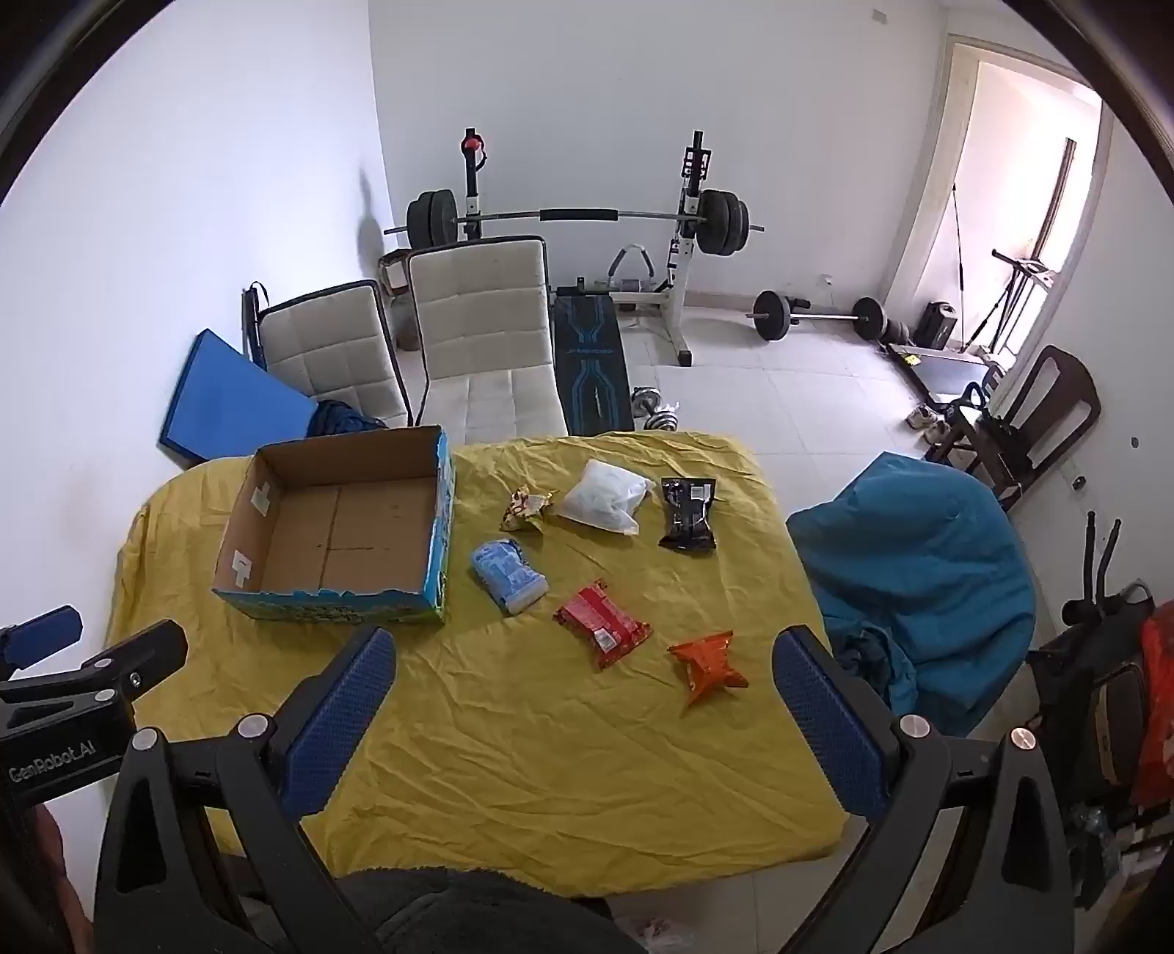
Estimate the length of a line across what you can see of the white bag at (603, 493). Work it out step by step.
Real size ≈ 9.5 cm
Edges: (593, 527), (613, 465)
Size in the image = √((613 − 593)² + (527 − 465)²) = 65 px
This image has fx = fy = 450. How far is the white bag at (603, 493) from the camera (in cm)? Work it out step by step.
Depth = focal length × real size ÷ size in the image = 450 × 9.5 ÷ 65 = 65.8 cm
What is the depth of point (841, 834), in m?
0.368
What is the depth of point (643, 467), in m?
0.698
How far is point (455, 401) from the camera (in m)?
1.243
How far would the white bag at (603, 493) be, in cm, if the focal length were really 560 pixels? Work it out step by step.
Depth = focal length × real size ÷ size in the image = 560 × 9.5 ÷ 65 = 81.8 cm
